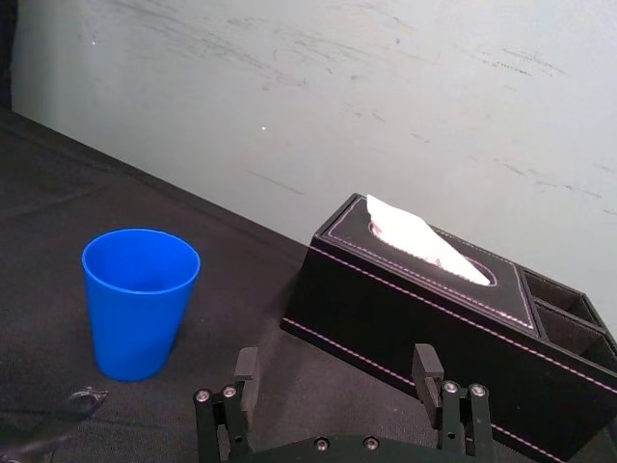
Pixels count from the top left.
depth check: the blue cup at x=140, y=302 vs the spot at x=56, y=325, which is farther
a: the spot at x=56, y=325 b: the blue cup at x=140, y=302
a
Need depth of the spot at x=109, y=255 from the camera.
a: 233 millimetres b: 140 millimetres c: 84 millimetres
a
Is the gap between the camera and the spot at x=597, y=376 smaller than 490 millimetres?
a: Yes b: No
a
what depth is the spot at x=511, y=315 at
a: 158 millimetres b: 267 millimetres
b
